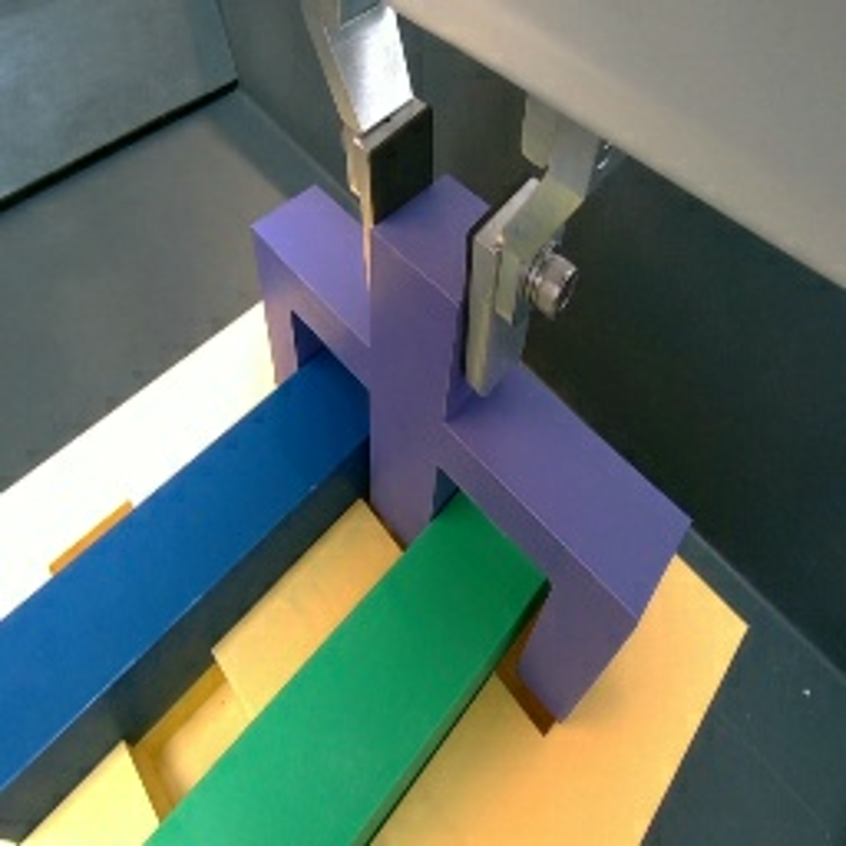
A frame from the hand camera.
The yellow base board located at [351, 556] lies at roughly 19.9 centimeters from the camera.
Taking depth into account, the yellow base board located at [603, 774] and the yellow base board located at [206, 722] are 14.3 centimeters apart.
